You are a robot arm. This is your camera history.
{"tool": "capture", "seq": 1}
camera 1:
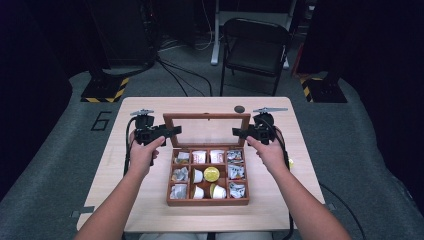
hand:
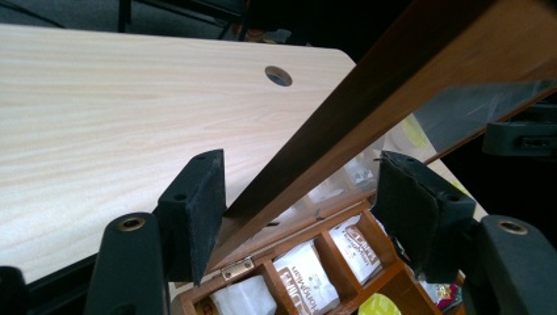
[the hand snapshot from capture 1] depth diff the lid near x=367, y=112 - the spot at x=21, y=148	-16.9 cm
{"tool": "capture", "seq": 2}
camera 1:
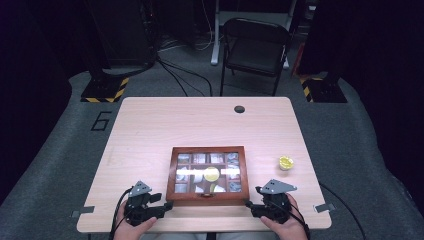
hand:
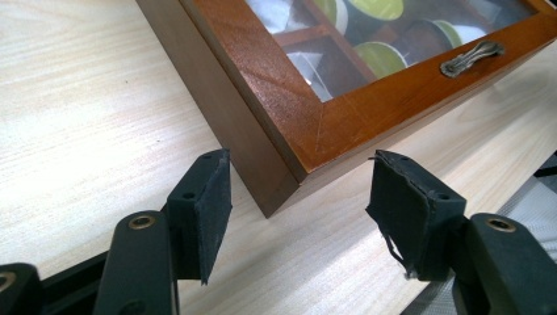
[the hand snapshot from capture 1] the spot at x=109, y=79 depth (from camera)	31.1 cm
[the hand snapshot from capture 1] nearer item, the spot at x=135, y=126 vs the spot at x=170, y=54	The spot at x=135, y=126
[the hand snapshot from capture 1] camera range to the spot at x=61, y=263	19.8 cm
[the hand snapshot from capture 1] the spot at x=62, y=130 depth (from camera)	25.4 cm
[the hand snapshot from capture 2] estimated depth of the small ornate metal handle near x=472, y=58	15.2 cm
